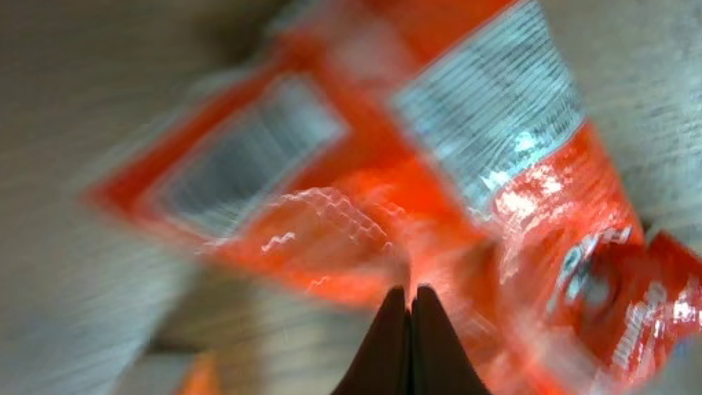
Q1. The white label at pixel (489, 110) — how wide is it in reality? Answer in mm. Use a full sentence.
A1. Width-wise, the white label at pixel (489, 110) comes in at 36 millimetres.

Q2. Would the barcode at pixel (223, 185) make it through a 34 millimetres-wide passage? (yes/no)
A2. Yes

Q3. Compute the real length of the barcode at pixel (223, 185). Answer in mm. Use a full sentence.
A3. A ruler laid along the barcode at pixel (223, 185) would read about 39 millimetres.

